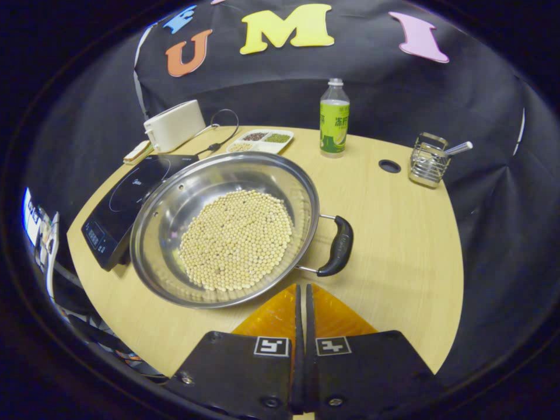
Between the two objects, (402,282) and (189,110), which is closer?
(402,282)

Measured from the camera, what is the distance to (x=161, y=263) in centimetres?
21.5

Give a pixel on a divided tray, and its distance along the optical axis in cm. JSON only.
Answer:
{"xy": [262, 140], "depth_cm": 48.5}

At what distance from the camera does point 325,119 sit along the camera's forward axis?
341mm

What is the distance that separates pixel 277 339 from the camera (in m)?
0.065

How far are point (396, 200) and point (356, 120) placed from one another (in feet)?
1.372

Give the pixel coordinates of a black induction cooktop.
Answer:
(123, 198)

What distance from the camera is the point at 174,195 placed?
0.290 metres

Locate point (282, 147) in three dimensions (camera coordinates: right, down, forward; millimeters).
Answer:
(4, -176, 443)

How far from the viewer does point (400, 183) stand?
326mm

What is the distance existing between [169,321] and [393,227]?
1.258 ft

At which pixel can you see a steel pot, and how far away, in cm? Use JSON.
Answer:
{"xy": [177, 205], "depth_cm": 29.1}

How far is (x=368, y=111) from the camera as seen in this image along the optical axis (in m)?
0.492

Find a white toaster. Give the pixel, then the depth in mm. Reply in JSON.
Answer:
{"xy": [174, 126], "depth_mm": 521}

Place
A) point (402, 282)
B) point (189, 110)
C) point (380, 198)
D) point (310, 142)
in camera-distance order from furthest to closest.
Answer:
point (189, 110), point (310, 142), point (380, 198), point (402, 282)

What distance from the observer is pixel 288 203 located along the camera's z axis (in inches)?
10.99

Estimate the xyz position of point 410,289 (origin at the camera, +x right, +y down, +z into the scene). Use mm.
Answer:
(169, 119, 181)

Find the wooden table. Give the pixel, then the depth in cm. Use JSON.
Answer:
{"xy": [405, 233], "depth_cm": 24.3}

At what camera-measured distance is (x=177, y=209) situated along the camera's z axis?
290mm

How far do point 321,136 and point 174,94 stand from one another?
840mm

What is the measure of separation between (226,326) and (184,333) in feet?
0.231

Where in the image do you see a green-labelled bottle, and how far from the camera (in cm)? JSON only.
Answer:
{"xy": [333, 119], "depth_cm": 33.3}
